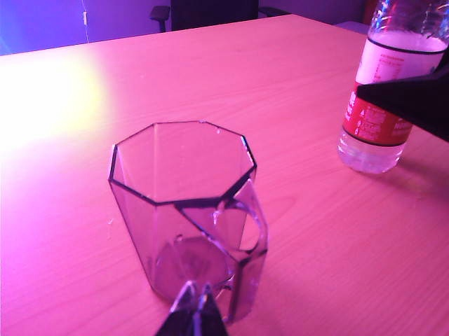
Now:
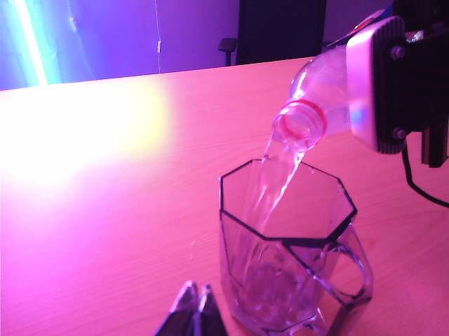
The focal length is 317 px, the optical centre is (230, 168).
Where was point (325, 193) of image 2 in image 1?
[231, 152]
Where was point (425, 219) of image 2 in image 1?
[344, 172]
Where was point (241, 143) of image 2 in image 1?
[167, 112]
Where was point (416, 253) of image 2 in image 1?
[335, 204]
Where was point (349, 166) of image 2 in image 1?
[276, 128]
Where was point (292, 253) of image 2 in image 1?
[185, 215]
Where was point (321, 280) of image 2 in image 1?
[215, 241]
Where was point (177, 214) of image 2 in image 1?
[94, 193]
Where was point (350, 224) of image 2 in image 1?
[249, 180]
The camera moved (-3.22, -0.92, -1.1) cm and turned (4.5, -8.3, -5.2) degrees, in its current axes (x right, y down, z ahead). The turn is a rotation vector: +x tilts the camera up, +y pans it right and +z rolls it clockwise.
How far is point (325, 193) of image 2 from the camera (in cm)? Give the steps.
In image 1: (231, 152)
Lens distortion: small
With the camera's turn undone = (231, 152) rotated by (-4.5, 8.3, 5.2) degrees = (278, 179)
Disparity in x = 278 - 325 = -47 px
Pixels from centre = 278 - 230 = 48 px
Depth = (focal length * move right - pixels from centre * move ahead) / disparity = (317 * (-3.22) - 48 * (-1.1)) / (-47) = (-1020.74 - (-52.8)) / (-47) = -967.94 / (-47) = 20.6 cm
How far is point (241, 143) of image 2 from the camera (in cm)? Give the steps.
In image 1: (167, 112)
Lens distortion: small
With the camera's turn undone = (167, 112) rotated by (-4.5, 8.3, 5.2) degrees = (218, 135)
Disparity in x = 218 - 241 = -23 px
Pixels from centre = 218 - 230 = -12 px
Depth = (focal length * move right - pixels from centre * move ahead) / disparity = (317 * (-3.22) - (-12) * (-1.1)) / (-23) = (-1020.74 - 13.2) / (-23) = -1033.94 / (-23) = 45.0 cm
